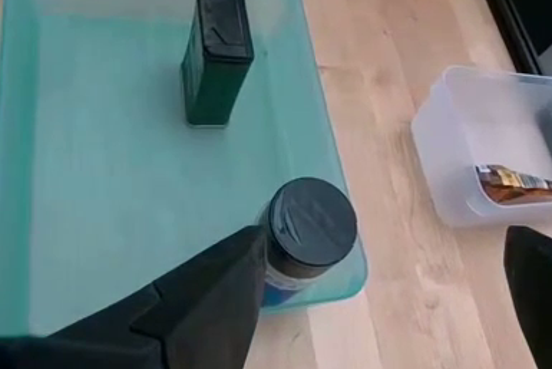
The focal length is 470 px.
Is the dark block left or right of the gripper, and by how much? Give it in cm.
8.5cm to the left.
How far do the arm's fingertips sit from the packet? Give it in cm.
29.9cm.
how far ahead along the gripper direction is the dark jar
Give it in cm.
9.2cm.
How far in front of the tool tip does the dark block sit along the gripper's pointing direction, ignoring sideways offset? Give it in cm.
18.4cm.
